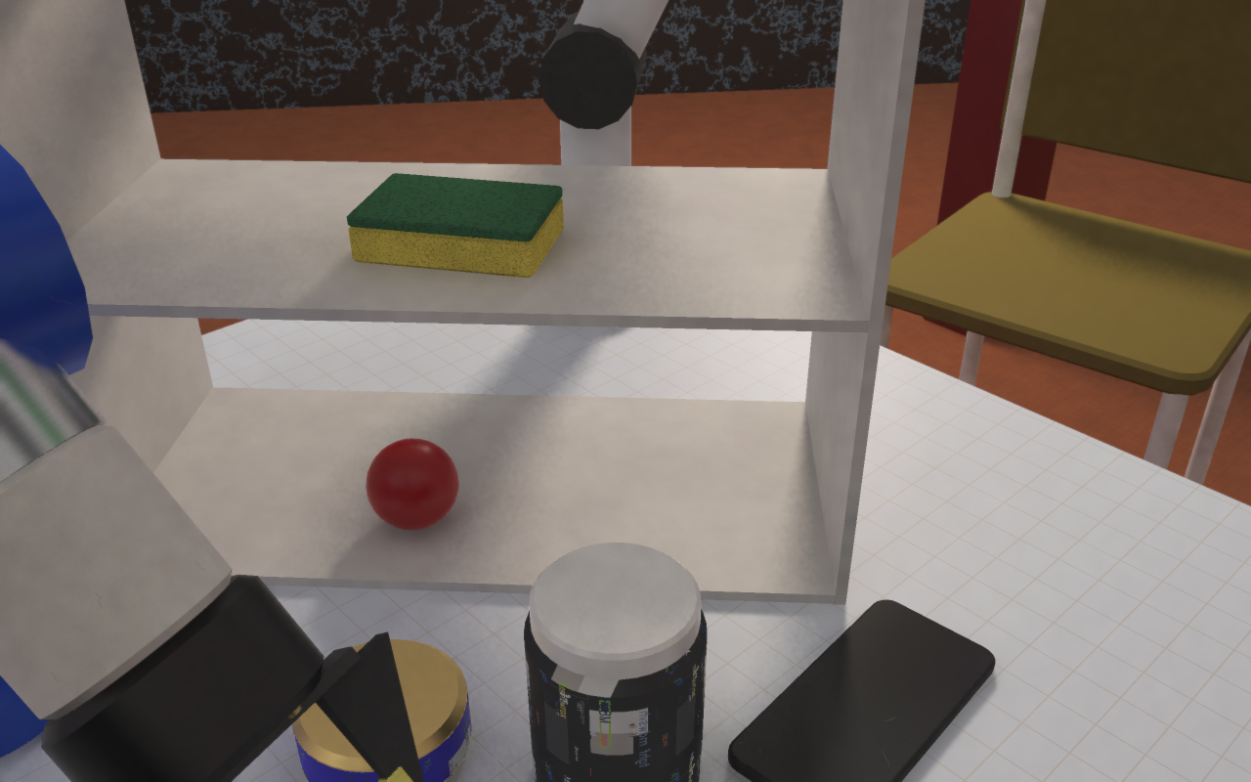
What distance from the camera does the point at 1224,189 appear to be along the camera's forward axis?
9.831ft

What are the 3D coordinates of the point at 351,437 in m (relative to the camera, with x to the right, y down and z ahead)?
(-0.193, 0.033, 0.795)

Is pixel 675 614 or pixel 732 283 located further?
pixel 732 283

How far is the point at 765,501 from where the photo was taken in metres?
0.730

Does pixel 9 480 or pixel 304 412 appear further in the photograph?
pixel 304 412

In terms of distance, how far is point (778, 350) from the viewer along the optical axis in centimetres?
91.1

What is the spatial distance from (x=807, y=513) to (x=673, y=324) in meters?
0.211

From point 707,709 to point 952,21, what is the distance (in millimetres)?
3564

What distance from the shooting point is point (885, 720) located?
1.877ft

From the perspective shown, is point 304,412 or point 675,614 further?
point 304,412

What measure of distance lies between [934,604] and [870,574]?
0.138ft

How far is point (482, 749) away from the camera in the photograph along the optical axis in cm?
56.8

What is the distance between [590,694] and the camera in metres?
0.473

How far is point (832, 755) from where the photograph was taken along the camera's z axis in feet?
1.817

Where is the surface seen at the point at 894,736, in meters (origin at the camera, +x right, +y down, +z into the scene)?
(0.134, 0.173, 0.564)

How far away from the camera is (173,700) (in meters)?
0.337

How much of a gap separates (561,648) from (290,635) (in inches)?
5.37

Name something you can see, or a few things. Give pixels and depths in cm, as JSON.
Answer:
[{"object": "sponge", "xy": [457, 225], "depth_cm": 59.4}, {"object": "jar", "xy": [616, 668], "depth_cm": 46.8}]
